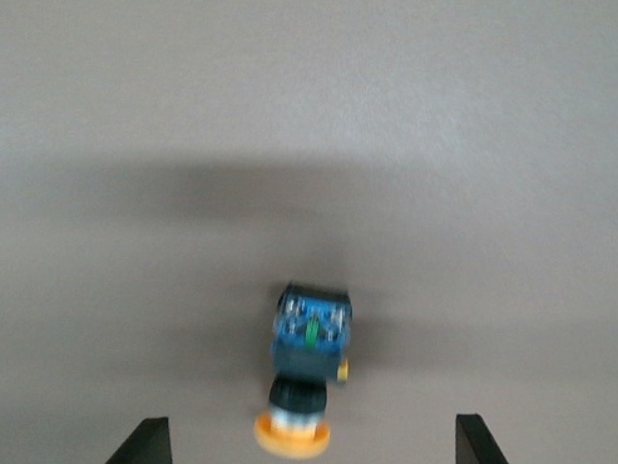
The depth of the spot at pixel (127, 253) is 254 mm.
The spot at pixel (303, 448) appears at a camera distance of 239 mm.
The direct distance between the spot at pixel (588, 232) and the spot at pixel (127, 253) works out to 240 mm.
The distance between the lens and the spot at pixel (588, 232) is 243 mm.
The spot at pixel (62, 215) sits 252 mm from the camera.
